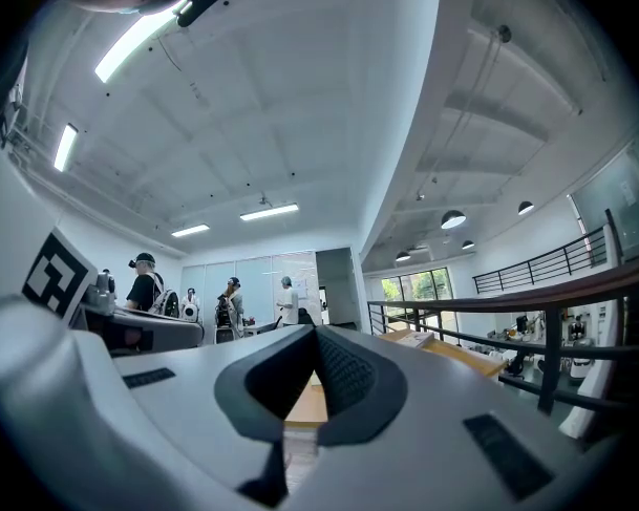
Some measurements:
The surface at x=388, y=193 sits 1.5 meters from the camera.
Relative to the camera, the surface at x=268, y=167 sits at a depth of 2.8 meters.
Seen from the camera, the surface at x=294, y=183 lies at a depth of 3.2 meters.
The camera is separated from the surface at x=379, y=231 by 2.5 meters.
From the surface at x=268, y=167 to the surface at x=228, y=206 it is 1.5 meters.
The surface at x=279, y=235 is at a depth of 4.0 meters.
